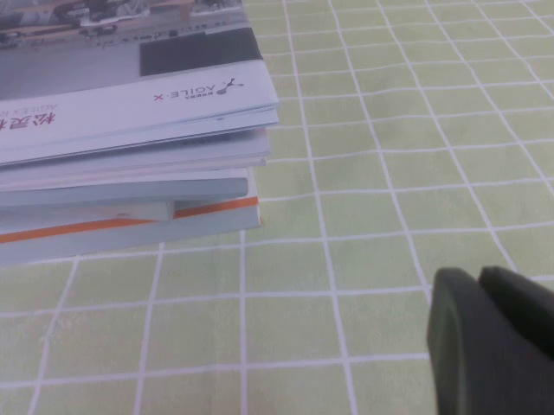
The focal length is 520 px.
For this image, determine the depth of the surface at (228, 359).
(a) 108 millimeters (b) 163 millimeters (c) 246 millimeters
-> (c) 246 millimeters
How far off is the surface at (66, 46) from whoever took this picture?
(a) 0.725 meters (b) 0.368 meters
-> (b) 0.368 meters
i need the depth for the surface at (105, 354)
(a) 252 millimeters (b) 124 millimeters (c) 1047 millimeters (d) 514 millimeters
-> (a) 252 millimeters
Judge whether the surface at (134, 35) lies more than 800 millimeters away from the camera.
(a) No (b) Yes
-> (a) No
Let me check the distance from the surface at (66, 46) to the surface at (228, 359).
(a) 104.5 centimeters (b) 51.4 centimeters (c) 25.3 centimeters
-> (c) 25.3 centimeters
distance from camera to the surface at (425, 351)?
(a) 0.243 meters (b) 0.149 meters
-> (a) 0.243 meters
